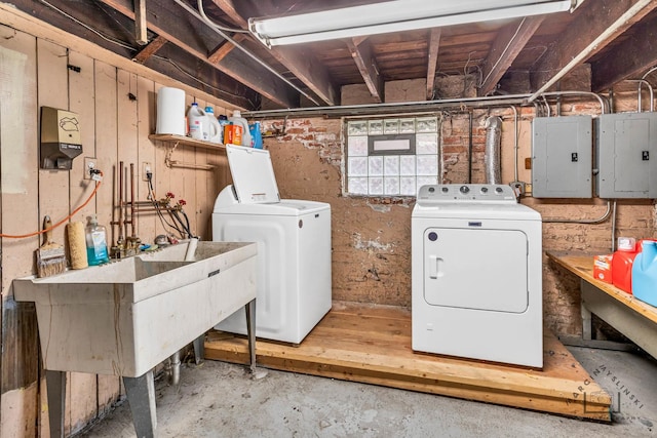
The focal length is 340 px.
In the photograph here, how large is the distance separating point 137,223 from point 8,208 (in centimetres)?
76

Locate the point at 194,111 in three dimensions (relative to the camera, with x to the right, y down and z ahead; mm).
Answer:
(-1043, -839, 2662)

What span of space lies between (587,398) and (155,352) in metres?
2.33

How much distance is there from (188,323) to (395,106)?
2.57m

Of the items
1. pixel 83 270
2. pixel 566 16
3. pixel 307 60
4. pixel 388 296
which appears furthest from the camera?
pixel 388 296

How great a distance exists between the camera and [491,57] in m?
2.66

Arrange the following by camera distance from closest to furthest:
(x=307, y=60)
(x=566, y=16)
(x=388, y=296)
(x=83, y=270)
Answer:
(x=83, y=270), (x=566, y=16), (x=307, y=60), (x=388, y=296)

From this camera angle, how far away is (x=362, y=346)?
2.60 metres

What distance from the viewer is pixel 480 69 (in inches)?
119

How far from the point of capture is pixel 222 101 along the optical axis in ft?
10.3

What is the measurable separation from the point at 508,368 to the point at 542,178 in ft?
5.19

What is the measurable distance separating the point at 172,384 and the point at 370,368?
4.44 feet

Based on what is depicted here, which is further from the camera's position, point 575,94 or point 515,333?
point 575,94

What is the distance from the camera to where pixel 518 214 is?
2.21 metres

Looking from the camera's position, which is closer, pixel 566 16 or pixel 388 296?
pixel 566 16

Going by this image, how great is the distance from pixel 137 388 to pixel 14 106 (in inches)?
55.4

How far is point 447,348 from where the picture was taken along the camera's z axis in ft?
7.84

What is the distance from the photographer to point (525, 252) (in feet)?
7.25

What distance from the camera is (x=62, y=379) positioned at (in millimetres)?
1593

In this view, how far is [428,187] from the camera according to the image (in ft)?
9.64

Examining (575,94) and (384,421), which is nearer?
(384,421)

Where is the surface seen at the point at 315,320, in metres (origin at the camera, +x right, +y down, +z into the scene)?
(-0.11, 0.87, 2.92)

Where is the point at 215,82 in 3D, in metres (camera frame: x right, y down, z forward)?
(-1.00, -1.20, 3.00)
